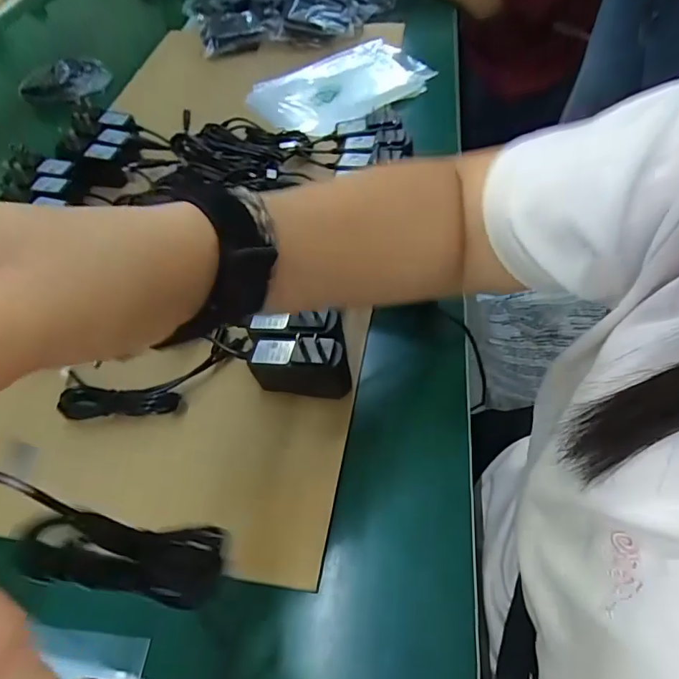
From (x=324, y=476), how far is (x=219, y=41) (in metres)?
0.705

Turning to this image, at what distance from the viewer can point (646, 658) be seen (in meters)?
0.165

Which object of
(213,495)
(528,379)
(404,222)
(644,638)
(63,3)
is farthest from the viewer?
(63,3)

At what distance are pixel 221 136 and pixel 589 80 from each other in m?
0.492

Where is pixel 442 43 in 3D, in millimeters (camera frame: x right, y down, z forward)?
(194, -552, 901)

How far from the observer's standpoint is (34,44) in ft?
4.131

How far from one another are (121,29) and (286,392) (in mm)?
1387

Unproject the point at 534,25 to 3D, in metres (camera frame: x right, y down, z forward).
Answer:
(0.359, -0.576, 0.880)

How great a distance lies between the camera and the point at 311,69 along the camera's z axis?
67.6cm

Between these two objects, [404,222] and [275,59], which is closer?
[404,222]

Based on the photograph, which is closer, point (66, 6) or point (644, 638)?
point (644, 638)

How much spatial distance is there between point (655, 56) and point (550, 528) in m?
0.540

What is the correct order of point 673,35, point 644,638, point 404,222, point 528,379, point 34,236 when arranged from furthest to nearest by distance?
point 528,379 → point 673,35 → point 404,222 → point 644,638 → point 34,236

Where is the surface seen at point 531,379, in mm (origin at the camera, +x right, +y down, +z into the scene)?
(301, 63, 732)

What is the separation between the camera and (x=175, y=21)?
115.7 cm

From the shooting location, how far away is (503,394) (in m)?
0.780

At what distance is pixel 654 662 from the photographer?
16.1 centimetres

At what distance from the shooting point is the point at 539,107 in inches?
37.97

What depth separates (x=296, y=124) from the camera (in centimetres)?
65.7

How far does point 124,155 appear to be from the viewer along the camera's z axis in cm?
54.0

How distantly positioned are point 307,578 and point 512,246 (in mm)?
237

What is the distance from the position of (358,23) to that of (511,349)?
0.573m

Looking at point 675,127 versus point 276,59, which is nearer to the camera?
point 675,127
